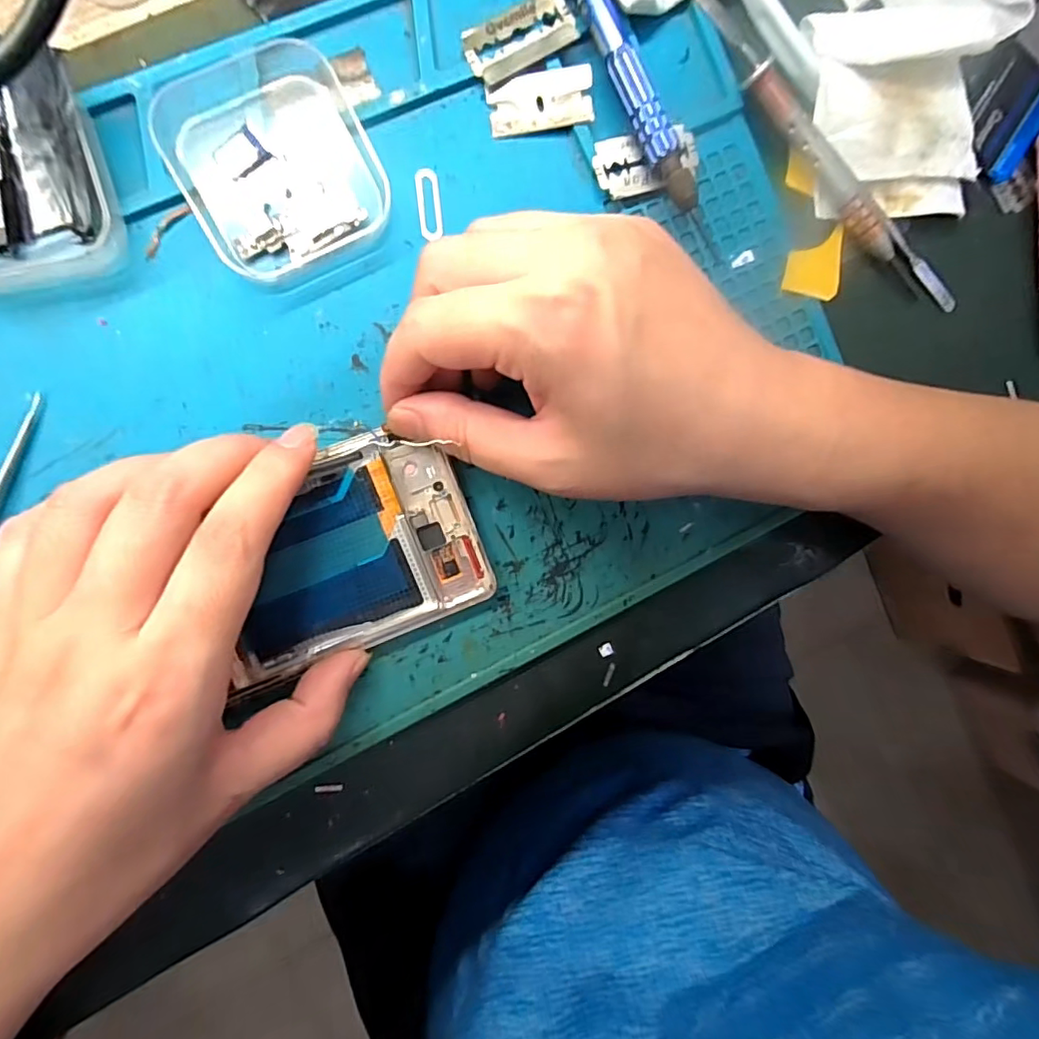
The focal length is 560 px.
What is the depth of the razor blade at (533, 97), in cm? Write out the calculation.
Edges: (486, 102), (593, 84)
Real size ≈ 4.1 cm
Apparent size = √((593 − 486)² + (102 − 84)²) = 109 px
Distance from the camera = focal length × real size ÷ apparent size = 560 × 4.1 ÷ 109 = 21.1 cm
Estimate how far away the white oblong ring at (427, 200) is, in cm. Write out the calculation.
Edges: (425, 168), (433, 240)
Real size ≈ 2.7 cm
Apparent size = √((433 − 425)² + (240 − 168)²) = 72 px
Distance from the camera = focal length × real size ÷ apparent size = 560 × 2.7 ÷ 72 = 21.0 cm
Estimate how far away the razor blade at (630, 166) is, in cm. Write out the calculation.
Edges: (594, 175), (698, 152)
Real size ≈ 4.1 cm
Apparent size = √((698 − 594)² + (175 − 152)²) = 107 px
Distance from the camera = focal length × real size ÷ apparent size = 560 × 4.1 ÷ 107 = 21.5 cm
